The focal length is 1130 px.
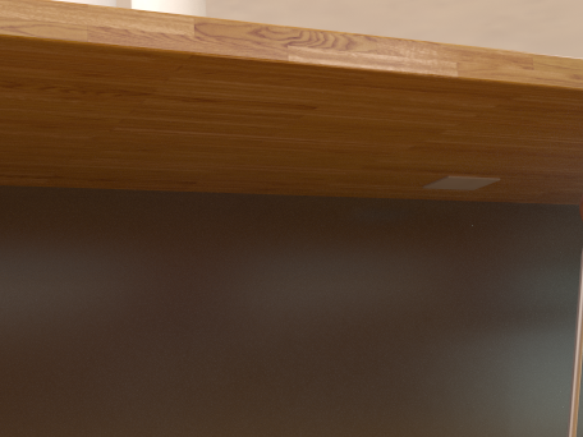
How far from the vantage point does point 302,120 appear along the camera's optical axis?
1.63 metres

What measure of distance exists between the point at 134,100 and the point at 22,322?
1.90 feet

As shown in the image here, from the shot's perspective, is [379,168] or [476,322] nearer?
[379,168]

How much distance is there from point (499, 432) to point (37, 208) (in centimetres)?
99

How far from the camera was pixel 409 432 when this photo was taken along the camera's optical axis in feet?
7.09

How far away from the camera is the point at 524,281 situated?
7.68 ft

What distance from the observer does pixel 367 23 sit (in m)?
8.09

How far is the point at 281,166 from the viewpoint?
6.28 ft

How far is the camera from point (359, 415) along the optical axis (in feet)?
6.97

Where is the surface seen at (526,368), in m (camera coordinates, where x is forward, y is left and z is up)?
(2.30, -0.48, -0.30)

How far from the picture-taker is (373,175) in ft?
6.64

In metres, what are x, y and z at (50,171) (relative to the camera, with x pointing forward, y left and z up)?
(1.85, 0.39, 0.08)

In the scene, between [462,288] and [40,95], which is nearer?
[40,95]

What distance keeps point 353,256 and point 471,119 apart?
0.57m

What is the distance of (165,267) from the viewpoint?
2.02 meters

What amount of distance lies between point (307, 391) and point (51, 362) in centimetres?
47

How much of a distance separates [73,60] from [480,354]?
1221 millimetres

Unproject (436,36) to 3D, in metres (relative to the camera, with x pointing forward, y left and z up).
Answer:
(8.38, -1.08, 1.36)

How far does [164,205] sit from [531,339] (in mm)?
816

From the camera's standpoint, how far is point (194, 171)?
6.28 feet

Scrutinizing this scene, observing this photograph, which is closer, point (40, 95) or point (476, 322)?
point (40, 95)

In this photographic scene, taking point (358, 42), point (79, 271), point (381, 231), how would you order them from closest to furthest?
point (358, 42)
point (79, 271)
point (381, 231)

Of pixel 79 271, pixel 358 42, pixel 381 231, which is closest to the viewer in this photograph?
pixel 358 42
